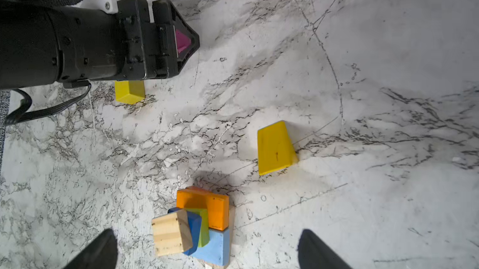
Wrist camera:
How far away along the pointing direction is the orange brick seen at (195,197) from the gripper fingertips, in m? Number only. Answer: 0.105
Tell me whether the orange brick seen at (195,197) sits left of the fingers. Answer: Yes.
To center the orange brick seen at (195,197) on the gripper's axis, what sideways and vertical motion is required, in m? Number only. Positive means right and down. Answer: [-0.012, 0.081]
